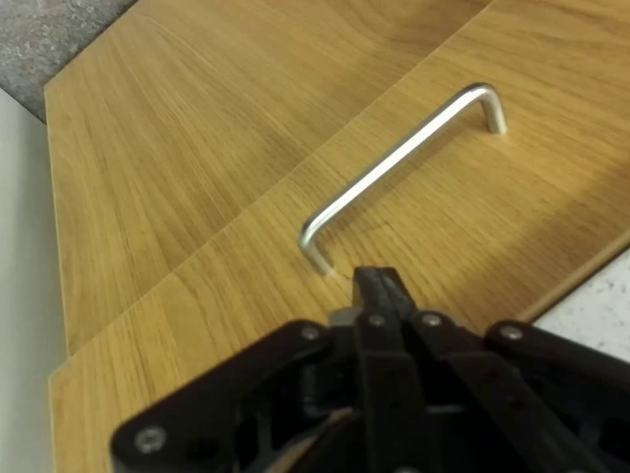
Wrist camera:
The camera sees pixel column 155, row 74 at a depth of 51.2 cm.
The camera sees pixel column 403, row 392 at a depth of 9.3 cm.
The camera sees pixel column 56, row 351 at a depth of 40.3 cm.
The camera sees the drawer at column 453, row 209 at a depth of 21.8 cm.
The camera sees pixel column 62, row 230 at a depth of 41.2 cm.
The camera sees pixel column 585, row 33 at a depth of 23.7 cm.
